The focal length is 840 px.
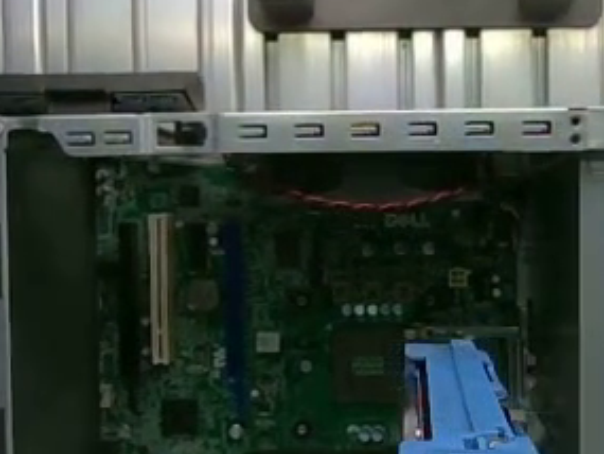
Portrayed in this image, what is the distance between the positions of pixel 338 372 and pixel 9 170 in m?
0.218

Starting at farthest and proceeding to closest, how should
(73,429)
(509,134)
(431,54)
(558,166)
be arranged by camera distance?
(431,54) → (73,429) → (558,166) → (509,134)

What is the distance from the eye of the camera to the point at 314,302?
0.486 metres

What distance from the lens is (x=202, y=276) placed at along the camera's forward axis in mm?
493

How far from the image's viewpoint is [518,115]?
0.317 metres

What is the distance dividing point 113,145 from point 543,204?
0.219 metres

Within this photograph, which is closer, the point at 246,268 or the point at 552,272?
the point at 552,272

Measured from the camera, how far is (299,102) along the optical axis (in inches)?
19.88

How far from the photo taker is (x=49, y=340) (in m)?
0.415

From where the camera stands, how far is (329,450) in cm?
48.7

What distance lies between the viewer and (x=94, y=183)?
0.502 meters

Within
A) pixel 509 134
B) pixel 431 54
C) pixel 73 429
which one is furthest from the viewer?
pixel 431 54

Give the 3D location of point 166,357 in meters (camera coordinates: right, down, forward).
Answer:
(-0.075, 0.074, 0.484)

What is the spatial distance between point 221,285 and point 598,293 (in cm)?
23.3

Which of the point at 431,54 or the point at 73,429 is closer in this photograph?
the point at 73,429

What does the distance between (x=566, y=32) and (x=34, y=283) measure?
0.322m

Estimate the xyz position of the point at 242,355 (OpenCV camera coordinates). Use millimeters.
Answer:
(-33, 74, 491)

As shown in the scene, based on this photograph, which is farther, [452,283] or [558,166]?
[452,283]

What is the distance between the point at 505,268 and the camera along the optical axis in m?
0.470

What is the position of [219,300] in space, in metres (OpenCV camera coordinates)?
(-0.046, 0.042, 0.492)

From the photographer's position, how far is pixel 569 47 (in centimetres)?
48.2

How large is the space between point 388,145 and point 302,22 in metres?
0.197

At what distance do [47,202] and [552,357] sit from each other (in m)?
0.255
